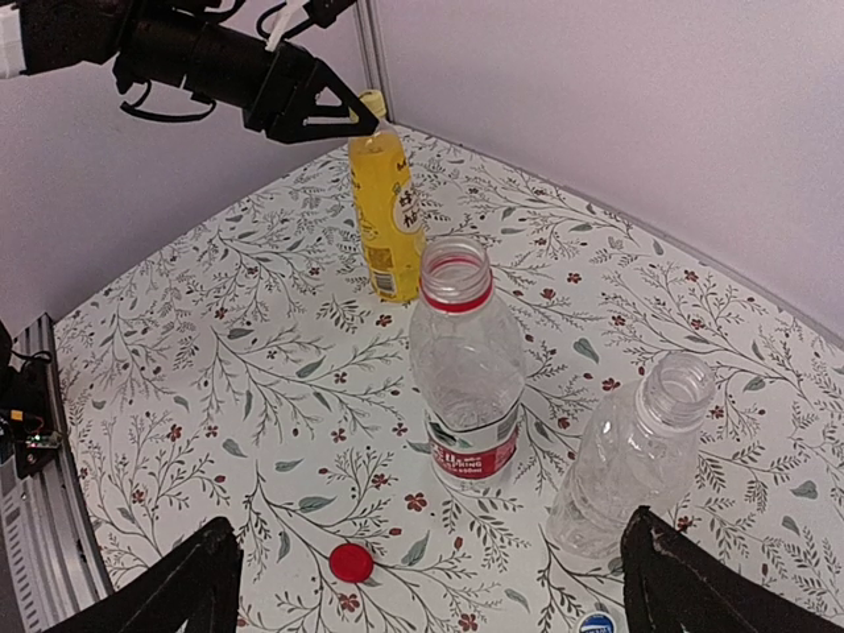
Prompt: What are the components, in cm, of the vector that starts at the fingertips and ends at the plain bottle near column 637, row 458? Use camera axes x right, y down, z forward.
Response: [8.9, 0.8, 7.5]

